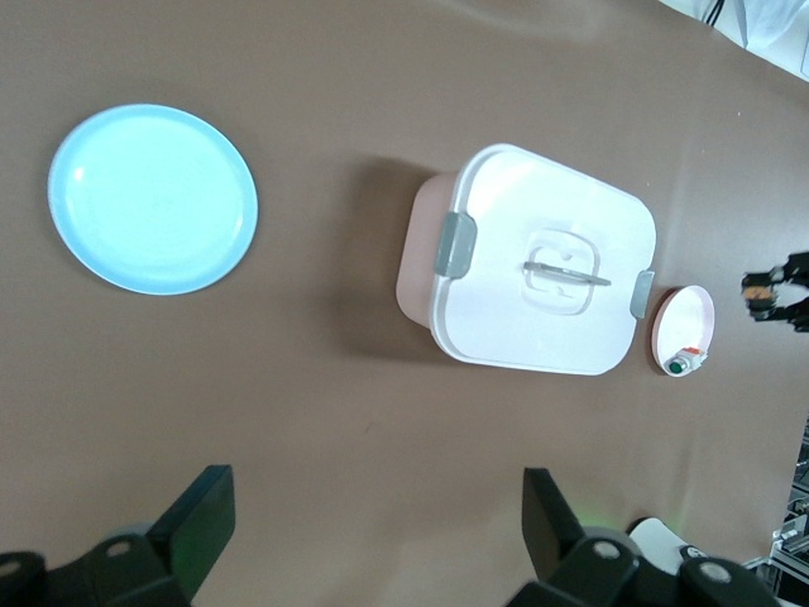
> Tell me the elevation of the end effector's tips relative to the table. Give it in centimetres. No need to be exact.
44
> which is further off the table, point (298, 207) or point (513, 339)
point (513, 339)
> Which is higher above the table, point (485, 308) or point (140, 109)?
point (485, 308)
